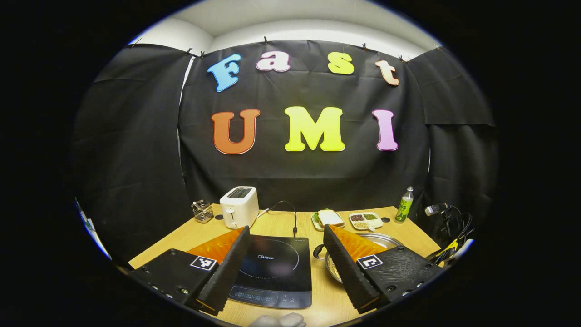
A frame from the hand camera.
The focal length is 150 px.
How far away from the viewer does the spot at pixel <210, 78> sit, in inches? The depth is 27 in.
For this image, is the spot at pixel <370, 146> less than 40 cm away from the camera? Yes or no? No.
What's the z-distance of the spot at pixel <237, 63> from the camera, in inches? 27 in from the camera.
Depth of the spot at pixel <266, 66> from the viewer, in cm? Somewhere near 69 cm.
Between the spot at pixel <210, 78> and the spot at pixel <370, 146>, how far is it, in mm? 1133 mm
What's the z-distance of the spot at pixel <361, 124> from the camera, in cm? Its depth is about 74 cm.
